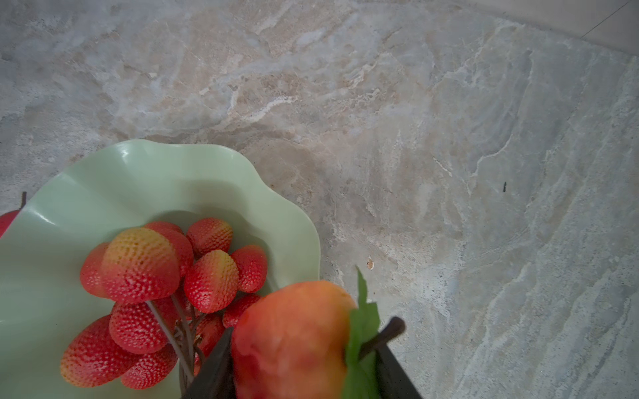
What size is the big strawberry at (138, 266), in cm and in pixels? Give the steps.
Actual size ≈ 3.8 cm
Edge pixels: (131, 228), (145, 300)
Size in the image = √((145 - 131)² + (300 - 228)²) = 73 px
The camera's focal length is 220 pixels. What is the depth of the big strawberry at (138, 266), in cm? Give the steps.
Depth = focal length · actual size / size in the image = 220 · 3.8 / 73 = 11.5 cm
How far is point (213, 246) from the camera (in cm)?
17.9
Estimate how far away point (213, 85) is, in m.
0.234
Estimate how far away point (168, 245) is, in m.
0.133
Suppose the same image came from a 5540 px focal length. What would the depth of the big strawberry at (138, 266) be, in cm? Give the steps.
Depth = focal length · actual size / size in the image = 5540 · 3.8 / 73 = 288.4 cm
